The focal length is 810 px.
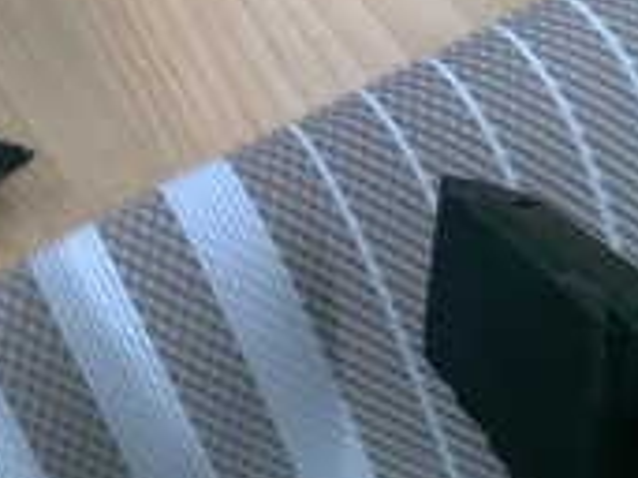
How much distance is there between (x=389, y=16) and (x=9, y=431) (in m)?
0.14

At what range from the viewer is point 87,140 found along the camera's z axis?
0.618 ft

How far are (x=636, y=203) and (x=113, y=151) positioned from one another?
10.9 centimetres

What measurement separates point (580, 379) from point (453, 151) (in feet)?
0.26

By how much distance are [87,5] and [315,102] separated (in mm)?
65

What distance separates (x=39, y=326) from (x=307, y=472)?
0.05m

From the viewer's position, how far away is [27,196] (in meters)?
0.18

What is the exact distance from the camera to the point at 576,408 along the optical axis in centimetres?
8.3

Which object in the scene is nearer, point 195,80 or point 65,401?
point 65,401

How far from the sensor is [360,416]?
15.1 cm

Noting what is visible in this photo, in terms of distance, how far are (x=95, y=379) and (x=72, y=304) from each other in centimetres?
1.3

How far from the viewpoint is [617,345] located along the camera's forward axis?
0.08 m

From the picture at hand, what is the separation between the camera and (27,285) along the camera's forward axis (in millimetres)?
128

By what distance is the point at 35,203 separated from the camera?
0.18 meters

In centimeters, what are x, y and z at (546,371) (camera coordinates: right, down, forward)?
(2.1, 1.3, 8.7)

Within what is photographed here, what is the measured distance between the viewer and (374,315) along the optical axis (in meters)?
0.15

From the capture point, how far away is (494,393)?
9.7cm

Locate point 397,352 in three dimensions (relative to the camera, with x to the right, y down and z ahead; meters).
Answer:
(0.013, 0.020, 0.152)

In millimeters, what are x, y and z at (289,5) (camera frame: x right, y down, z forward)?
(-8, -60, 210)
